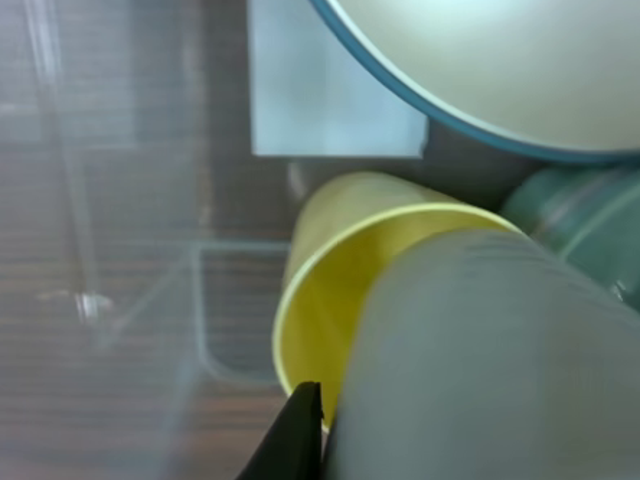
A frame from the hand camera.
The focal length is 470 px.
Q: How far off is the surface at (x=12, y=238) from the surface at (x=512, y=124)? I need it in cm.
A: 20.9 centimetres
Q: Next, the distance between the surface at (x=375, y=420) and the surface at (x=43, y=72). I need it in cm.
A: 18.7 centimetres
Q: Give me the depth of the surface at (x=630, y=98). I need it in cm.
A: 14.3 centimetres
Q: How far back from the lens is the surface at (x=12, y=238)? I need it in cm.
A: 21.0 centimetres
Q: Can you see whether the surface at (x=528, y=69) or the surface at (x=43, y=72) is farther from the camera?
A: The surface at (x=43, y=72)
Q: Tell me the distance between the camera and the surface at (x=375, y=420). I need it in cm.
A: 7.5 centimetres
